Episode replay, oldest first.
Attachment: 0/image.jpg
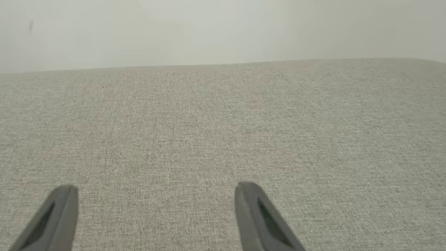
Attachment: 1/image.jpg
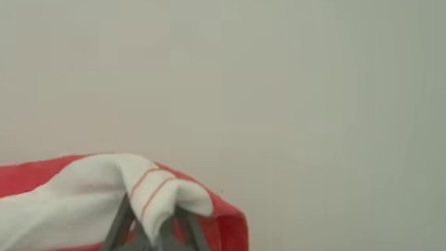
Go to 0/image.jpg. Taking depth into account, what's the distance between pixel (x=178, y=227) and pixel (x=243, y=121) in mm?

111

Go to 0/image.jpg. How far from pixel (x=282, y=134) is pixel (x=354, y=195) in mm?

64

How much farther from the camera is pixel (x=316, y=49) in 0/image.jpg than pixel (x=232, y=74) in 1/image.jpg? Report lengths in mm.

329

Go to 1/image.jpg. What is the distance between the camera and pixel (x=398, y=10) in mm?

216

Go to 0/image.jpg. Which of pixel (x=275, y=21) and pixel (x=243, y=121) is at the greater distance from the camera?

pixel (x=275, y=21)

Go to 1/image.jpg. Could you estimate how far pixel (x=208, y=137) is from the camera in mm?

229

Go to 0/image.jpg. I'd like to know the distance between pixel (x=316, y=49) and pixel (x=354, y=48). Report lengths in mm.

51

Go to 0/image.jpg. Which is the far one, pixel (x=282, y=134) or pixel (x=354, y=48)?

pixel (x=354, y=48)

